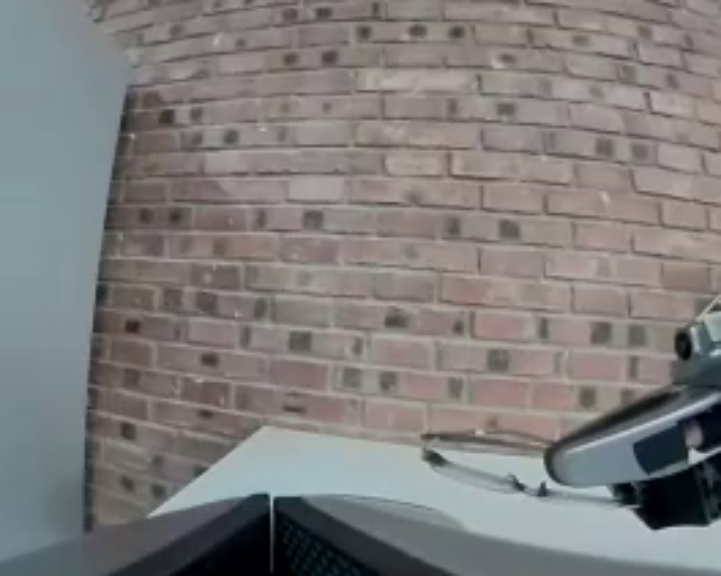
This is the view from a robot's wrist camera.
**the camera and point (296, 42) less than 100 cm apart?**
yes

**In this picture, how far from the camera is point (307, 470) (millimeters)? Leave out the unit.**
545

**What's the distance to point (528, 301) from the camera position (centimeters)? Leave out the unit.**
74.3

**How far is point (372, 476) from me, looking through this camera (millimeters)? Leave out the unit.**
559

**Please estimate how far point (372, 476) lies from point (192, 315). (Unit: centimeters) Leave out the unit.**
45.4

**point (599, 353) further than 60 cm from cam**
yes

